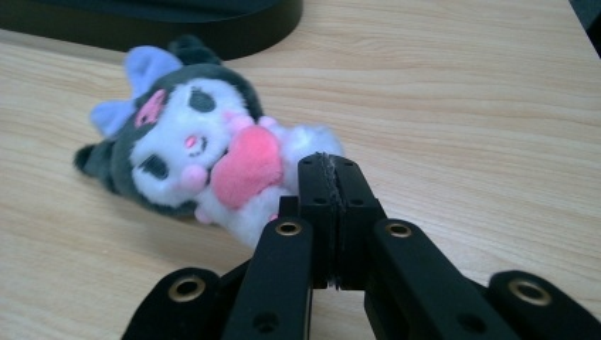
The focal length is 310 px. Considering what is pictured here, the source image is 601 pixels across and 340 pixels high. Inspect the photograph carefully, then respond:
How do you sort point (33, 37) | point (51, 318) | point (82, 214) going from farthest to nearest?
1. point (33, 37)
2. point (82, 214)
3. point (51, 318)

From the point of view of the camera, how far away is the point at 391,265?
0.204ft

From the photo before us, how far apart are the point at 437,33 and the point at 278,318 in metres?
0.262

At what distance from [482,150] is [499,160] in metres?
0.010

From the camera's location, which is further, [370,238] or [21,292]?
[21,292]

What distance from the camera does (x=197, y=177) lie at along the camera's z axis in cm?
11.9

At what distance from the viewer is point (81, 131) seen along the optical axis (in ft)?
0.588

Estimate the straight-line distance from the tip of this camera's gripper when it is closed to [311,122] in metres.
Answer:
0.081

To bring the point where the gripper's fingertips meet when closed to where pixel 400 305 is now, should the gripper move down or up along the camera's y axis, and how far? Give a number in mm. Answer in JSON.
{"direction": "down", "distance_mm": 19}

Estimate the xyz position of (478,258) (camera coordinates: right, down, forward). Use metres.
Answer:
(0.081, 0.041, 0.139)

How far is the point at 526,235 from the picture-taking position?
0.146 metres

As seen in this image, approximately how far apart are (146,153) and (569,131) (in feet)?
0.769

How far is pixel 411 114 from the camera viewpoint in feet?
0.628

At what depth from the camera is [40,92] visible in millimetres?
197

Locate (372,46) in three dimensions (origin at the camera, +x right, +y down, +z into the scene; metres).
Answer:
(0.055, -0.094, 0.233)

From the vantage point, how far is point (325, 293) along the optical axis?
0.129 m

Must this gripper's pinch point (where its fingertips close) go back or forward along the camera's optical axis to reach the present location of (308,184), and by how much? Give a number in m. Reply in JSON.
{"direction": "back", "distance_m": 0.026}

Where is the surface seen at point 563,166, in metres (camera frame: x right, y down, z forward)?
(0.147, -0.002, 0.171)

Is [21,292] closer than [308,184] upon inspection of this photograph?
No

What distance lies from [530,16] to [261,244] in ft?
1.052

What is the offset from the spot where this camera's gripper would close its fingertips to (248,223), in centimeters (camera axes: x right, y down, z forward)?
(-2.5, 1.1, -1.2)

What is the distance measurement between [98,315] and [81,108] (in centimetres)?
13.0

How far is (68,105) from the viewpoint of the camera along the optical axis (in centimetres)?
19.1

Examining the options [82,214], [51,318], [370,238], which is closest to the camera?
[370,238]

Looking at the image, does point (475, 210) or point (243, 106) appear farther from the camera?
point (475, 210)

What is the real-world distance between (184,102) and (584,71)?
0.271 m

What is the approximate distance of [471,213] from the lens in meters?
0.153
